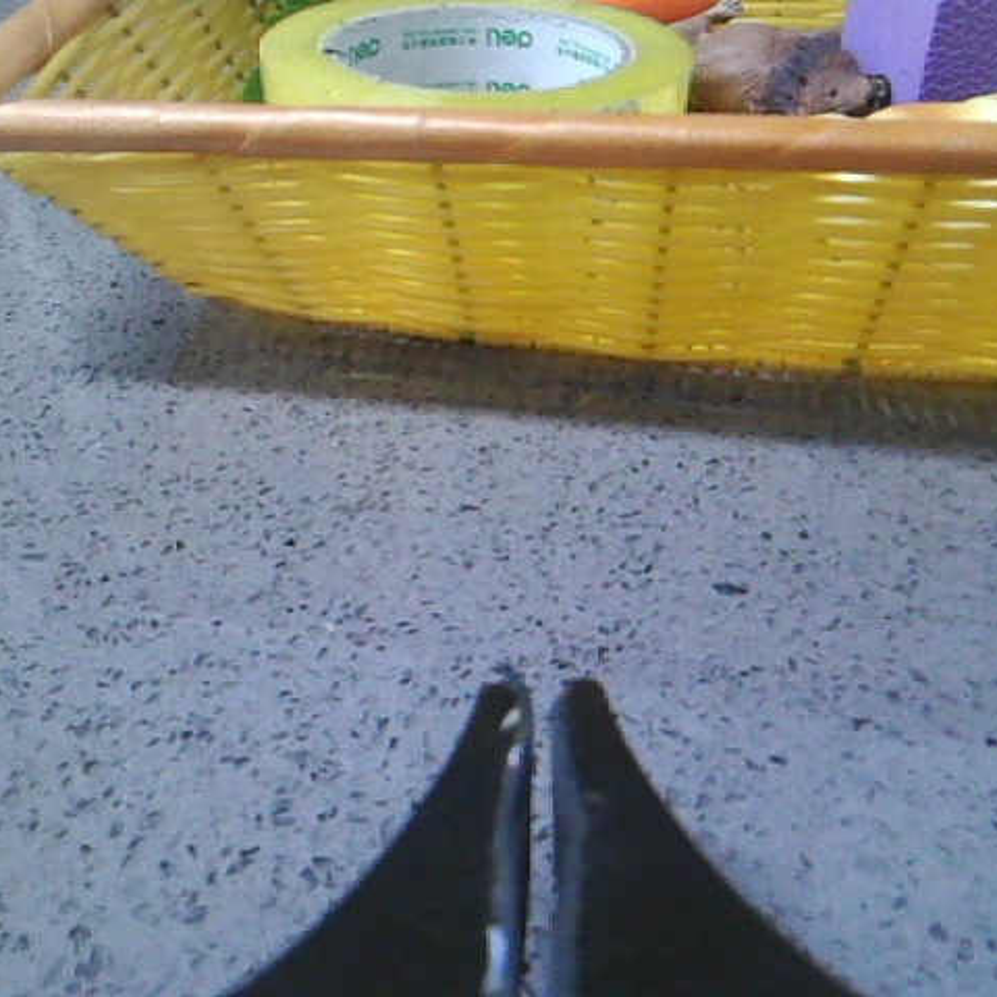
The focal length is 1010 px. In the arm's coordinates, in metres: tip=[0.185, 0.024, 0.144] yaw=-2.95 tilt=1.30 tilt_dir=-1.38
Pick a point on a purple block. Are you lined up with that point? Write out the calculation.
Purple block: at (983, 40)
Where the gripper would land if lowered vertically: (545, 933)
Gap right in the picture ≈ 0.140 m
Gap up in the picture ≈ 0.246 m
Picture right, in the arm's axes = (cos(yaw), sin(yaw)) = (cos(-2.95), sin(-2.95)) = (-0.982, -0.190)
Picture up, in the arm's axes = (-sin(yaw), cos(yaw)) = (0.190, -0.982)
Move = gap right × picture right + gap up × picture up = 0.140 × (-0.982, -0.190) + 0.246 × (0.190, -0.982) = (-0.091, -0.268) m
Target = tip + move = (0.185, 0.024) + (-0.091, -0.268) = (0.094, -0.244) m
Length of the move = √((-0.091)² + (-0.268)²) = 0.283 m
Lined up (within 0.02 m)? 0.283 ≥ 0.02, so no
